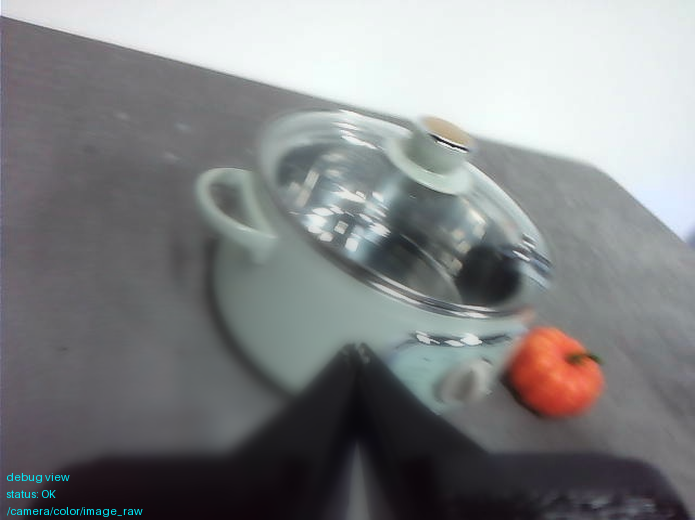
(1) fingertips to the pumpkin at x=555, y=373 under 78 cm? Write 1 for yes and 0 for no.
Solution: 1
